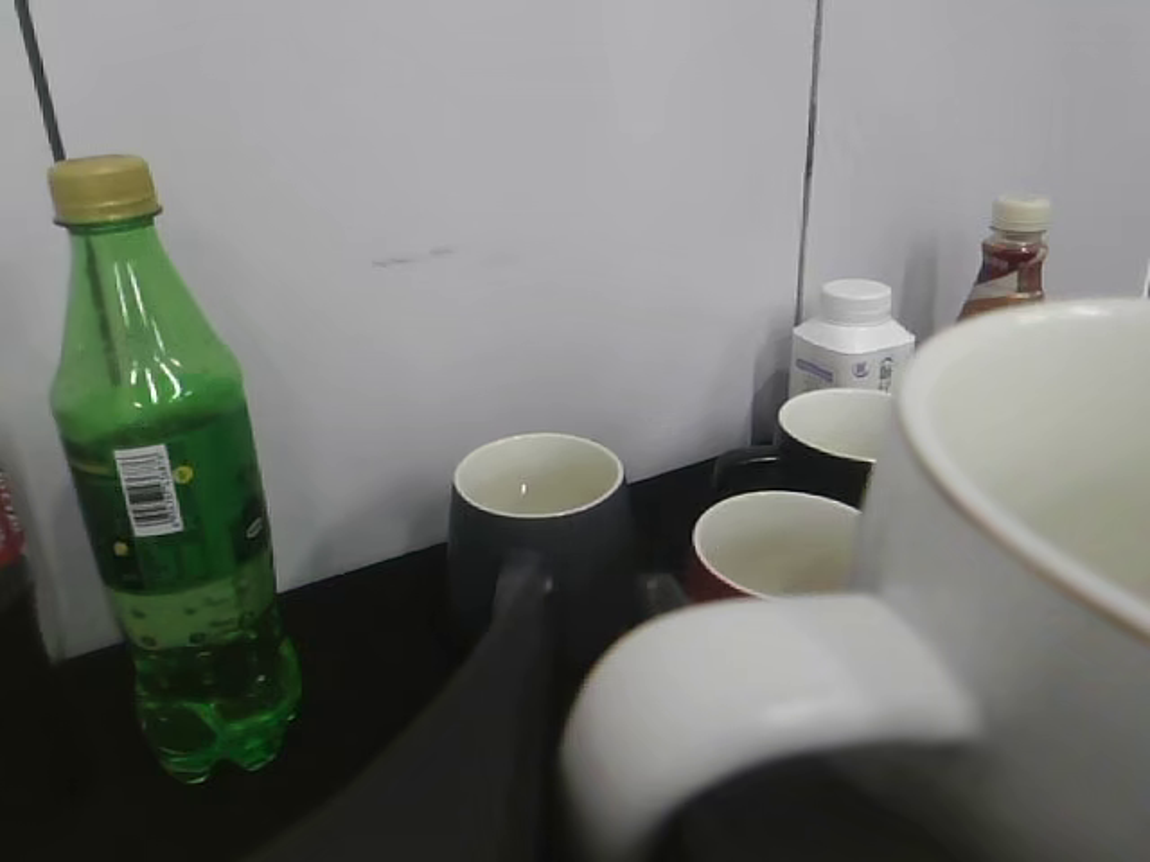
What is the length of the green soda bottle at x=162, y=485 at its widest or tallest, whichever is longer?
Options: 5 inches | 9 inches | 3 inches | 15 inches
9 inches
